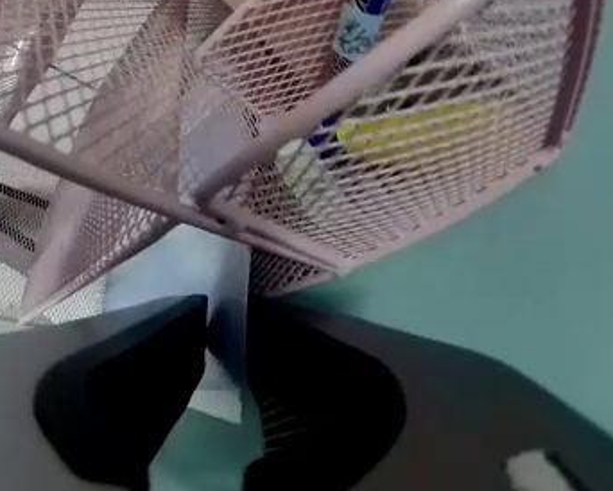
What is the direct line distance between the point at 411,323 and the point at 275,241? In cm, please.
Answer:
Somewhere around 6.1 cm.
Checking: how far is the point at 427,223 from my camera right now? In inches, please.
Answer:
3.7 in.
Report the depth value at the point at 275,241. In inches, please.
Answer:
Looks like 2.8 in.
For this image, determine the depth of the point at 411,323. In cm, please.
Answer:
About 10.1 cm.
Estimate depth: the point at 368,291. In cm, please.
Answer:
Close to 11.1 cm.
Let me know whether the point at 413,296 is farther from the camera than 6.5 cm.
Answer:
yes
